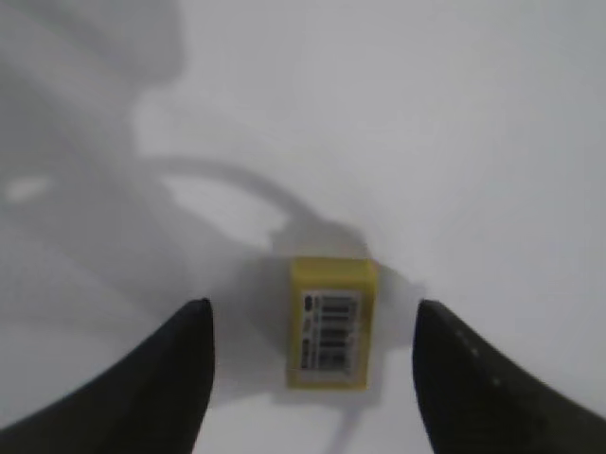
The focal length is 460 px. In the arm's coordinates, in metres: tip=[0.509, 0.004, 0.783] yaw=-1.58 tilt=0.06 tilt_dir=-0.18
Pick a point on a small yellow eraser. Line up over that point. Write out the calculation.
Small yellow eraser: pixel (330, 324)
Going straight down, the gripper lands at: (313, 346)
Gap right in the picture ~ 0.004 m
Gap up in the picture ~ 0.006 m
Picture right, in the arm's axes = (cos(yaw), sin(yaw)) = (cos(-1.58), sin(-1.58)) = (-0.009, -1.000)
Picture up, in the arm's axes = (-sin(yaw), cos(yaw)) = (1.000, -0.009)
Move = gap right * picture right + gap up * picture up = 0.004 * (-0.009, -1.000) + 0.006 * (1.000, -0.009) = (0.006, -0.004) m
Goal = tip + move = (0.509, 0.004) + (0.006, -0.004) = (0.515, 0.000) m
Distance to move = sqrt(0.006**2 + (-0.004)**2) = 0.007 m
Already lined up (within 0.02 m)? 0.007 < 0.02, so yes
